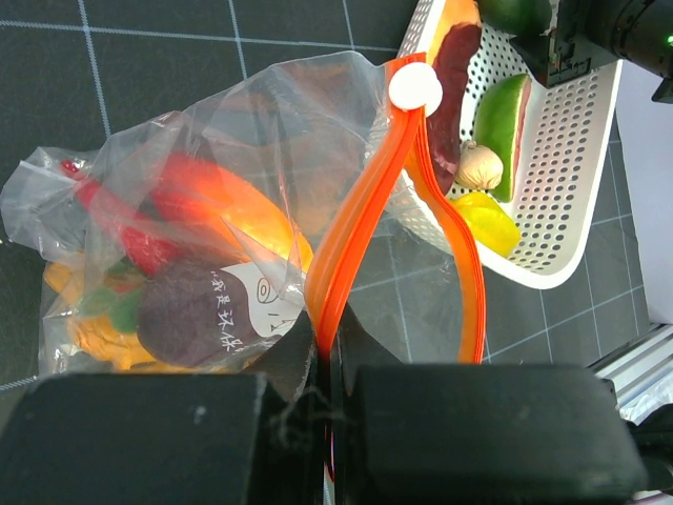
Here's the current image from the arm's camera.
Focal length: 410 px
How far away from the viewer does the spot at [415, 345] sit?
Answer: Around 39.0 centimetres.
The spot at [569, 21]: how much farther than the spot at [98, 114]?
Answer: Around 10.3 centimetres.
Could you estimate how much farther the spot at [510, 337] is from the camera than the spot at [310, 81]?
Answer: Around 12.0 centimetres.
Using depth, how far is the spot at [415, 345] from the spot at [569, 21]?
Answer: Around 33.0 centimetres.
